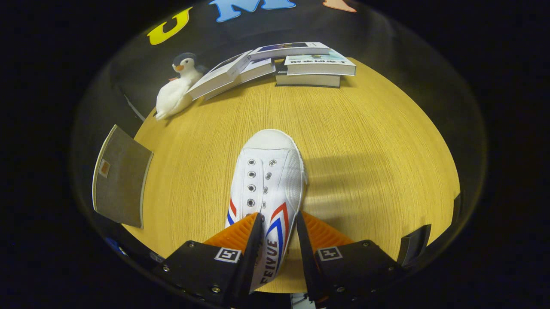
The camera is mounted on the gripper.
Please estimate how far the white canvas shoe at [268, 180] lies from point [177, 146]. Measure in cm. Tell me briefly.
=> Around 29.1 cm, point to point.
Between the plush penguin at [178, 83] and the wood-grain desk at [365, 128], what's closest to the camera? Tell me briefly.
=> Should be the wood-grain desk.
Which is at less depth: point [285, 222] or point [272, 163]? Answer in a sentence.
=> Point [285, 222] is nearer.
